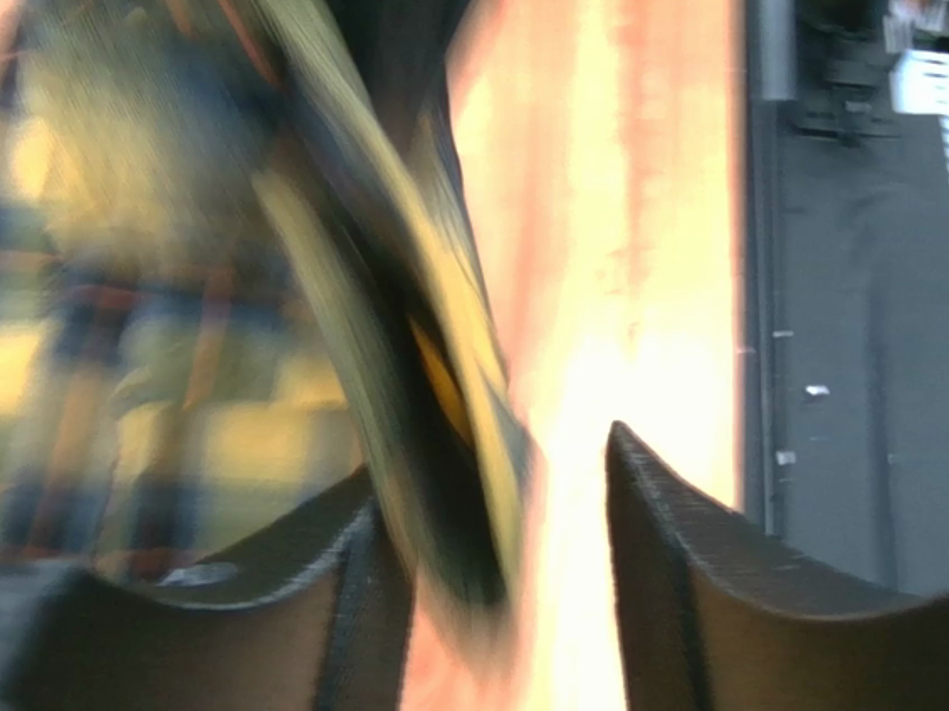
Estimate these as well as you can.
The straight-line distance between the gripper tips and the yellow shirt located at (182, 326) is 291 millimetres.
